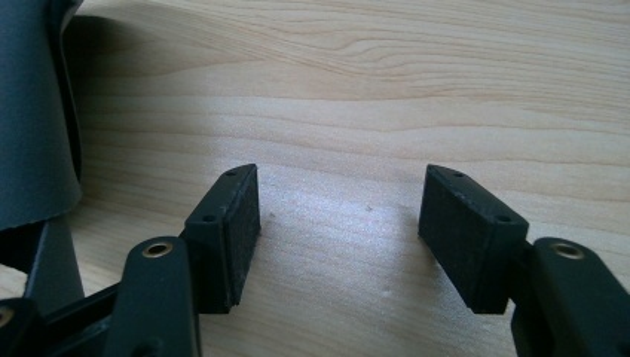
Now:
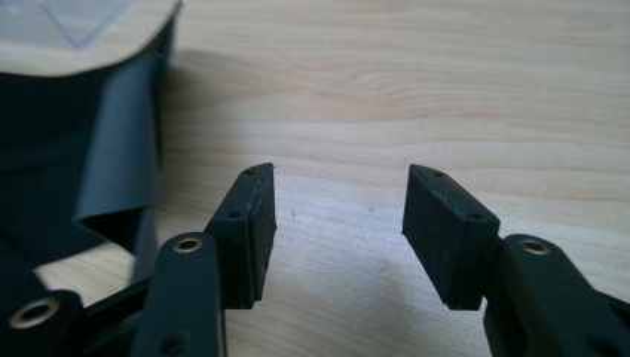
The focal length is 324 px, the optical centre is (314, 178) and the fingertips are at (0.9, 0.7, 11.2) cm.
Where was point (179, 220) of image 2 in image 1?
[120, 223]
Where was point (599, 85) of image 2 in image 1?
[623, 66]
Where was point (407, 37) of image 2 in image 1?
[407, 0]
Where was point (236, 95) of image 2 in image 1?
[199, 61]
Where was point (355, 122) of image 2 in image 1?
[347, 100]
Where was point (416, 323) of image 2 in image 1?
out of view
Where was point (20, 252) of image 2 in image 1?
out of view
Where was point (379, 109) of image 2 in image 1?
[376, 85]
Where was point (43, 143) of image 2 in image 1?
out of view
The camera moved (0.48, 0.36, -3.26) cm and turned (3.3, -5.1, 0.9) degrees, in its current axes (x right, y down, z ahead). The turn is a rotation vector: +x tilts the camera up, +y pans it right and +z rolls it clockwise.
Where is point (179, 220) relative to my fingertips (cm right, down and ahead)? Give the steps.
Same point in image 1: (120, 223)
Lens distortion: small
With the camera's turn undone = (120, 223) rotated by (-3.3, 5.1, -0.9) degrees = (156, 242)
Shift in x = 156 - 179 = -23 px
Pixels from centre = 156 - 314 = -158 px
Depth = (focal length * move right - pixels from centre * move ahead) / shift = (324 * 0.48 - (-158) * (-3.26)) / (-23) = (155.52 - 515.08) / (-23) = -359.56 / (-23) = 15.6 cm
Right of the camera = (x - centre x) * depth / focal length = (179 - 314) * 15.6 / 324 = -6.5 cm
Down from the camera = (y - centre y) * depth / focal length = (220 - 178) * 15.6 / 324 = 2.0 cm
From the fingertips = (right, down, depth) - fingertips = (-6.5, 2.0, 15.6) - (0.9, 0.7, 11.2) = (-7.4, 1.3, 4.4) cm
Between the fingers? no
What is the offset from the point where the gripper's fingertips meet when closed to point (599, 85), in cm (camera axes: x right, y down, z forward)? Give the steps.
Same point in image 1: (623, 66)
Lens distortion: small
With the camera's turn undone = (623, 66) rotated by (-3.3, 5.1, -0.9) degrees = (674, 72)
Shift in x = 674 - 599 = 75 px
Pixels from centre = 674 - 314 = 360 px
Depth = (focal length * move right - pixels from centre * move ahead) / shift = (324 * 0.48 - 360 * (-3.26)) / 75 = (155.52 - (-1173.6)) / 75 = 1329.12 / 75 = 17.7 cm
Right of the camera = (x - centre x) * depth / focal length = (599 - 314) * 17.7 / 324 = 15.6 cm
Down from the camera = (y - centre y) * depth / focal length = (85 - 178) * 17.7 / 324 = -5.1 cm
From the fingertips = (right, down, depth) - fingertips = (15.6, -5.1, 17.7) - (0.9, 0.7, 11.2) = (14.7, -5.8, 6.5) cm
Between the fingers? no
